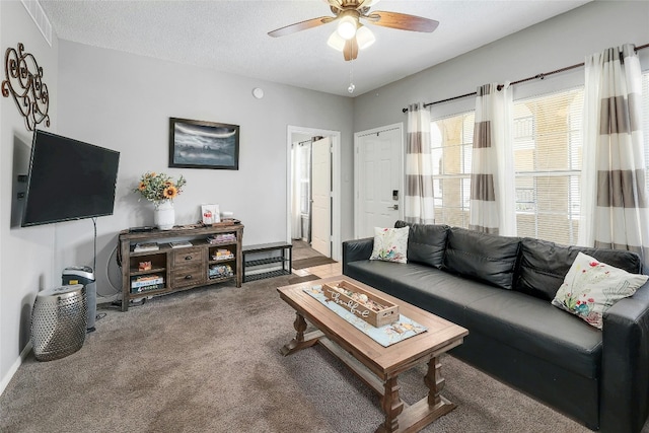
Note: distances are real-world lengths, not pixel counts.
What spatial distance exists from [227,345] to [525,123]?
335cm

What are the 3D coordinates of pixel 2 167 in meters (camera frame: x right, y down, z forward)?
(-2.01, -0.30, 1.85)

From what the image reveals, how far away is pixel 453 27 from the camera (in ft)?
9.00

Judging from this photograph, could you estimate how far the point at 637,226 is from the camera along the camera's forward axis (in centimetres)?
208

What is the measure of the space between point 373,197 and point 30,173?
12.6ft

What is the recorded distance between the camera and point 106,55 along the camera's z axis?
3137 millimetres

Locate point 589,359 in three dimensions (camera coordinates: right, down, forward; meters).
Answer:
(1.31, 0.70, 1.46)

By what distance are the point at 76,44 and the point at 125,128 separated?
0.88 metres

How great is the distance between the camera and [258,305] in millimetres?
3105

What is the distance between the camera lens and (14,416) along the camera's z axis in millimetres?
1592

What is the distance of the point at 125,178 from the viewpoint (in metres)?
3.28

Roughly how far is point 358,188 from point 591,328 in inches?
140

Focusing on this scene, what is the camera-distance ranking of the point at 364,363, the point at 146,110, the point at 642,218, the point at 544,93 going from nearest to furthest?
the point at 364,363, the point at 642,218, the point at 544,93, the point at 146,110

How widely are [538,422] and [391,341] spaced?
0.90 metres

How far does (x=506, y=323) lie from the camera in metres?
1.80

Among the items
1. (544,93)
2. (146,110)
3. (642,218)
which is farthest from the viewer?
(146,110)

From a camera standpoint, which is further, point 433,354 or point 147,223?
point 147,223

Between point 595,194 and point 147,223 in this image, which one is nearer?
point 595,194

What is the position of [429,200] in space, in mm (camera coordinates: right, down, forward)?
(1308, -202, 3684)

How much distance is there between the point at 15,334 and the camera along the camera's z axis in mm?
2006

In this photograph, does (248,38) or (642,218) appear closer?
(642,218)

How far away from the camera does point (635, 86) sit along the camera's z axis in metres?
2.11

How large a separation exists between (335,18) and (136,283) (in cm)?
305
